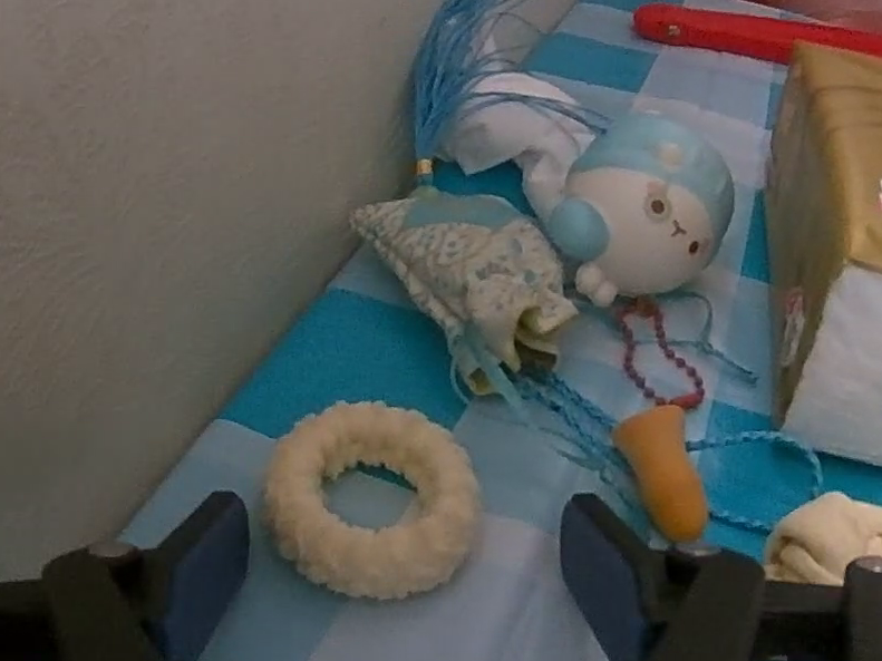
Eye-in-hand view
The cream scrunchie seen at (406, 559) is approximately 4.3 cm in width.
The camera is separated from the cream scrunchie seen at (406, 559) by 15.3 cm.
